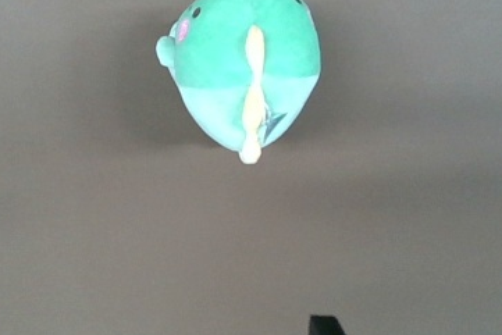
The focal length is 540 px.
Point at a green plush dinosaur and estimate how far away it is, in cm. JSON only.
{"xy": [241, 53], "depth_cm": 34.5}
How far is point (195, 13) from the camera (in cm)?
36.7
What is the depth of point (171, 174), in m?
0.550
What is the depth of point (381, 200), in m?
0.553
